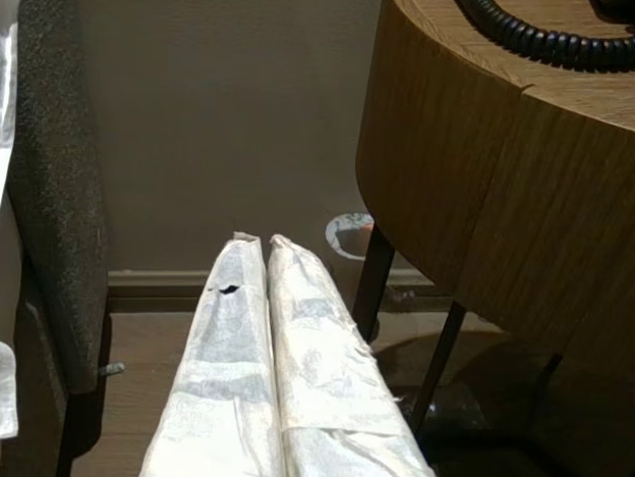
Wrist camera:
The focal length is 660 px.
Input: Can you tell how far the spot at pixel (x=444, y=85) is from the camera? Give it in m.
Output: 0.419 meters
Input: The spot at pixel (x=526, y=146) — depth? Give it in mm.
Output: 391 millimeters
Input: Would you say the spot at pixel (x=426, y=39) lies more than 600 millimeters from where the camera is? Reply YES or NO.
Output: NO
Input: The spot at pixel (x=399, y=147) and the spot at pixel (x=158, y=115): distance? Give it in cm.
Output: 42.9 centimeters
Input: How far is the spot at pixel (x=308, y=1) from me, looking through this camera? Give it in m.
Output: 0.753 meters
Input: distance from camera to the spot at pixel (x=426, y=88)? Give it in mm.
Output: 435 millimeters
